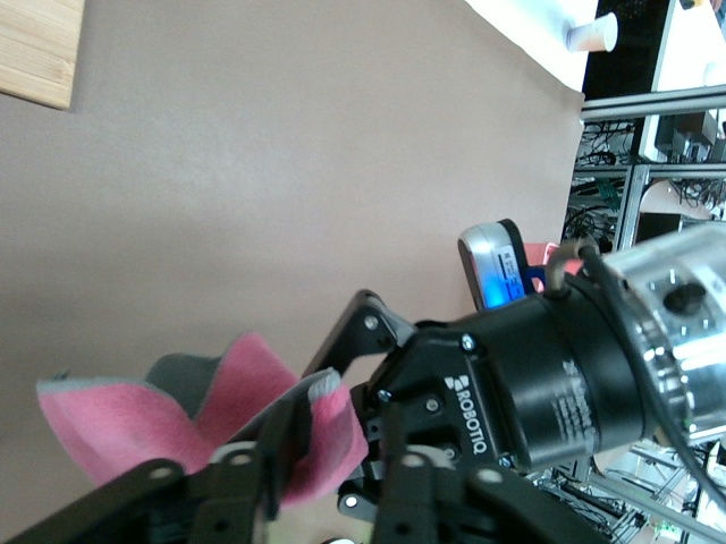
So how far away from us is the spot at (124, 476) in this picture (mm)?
108 mm from the camera.
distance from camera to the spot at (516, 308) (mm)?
The depth is 207 mm.
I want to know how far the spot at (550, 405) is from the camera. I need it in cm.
Its depth is about 18.5 cm.
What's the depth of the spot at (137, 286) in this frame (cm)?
I'd say 47.0 cm.
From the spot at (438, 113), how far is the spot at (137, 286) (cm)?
The distance is about 55.0 cm.
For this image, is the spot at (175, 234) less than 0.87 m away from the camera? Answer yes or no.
yes
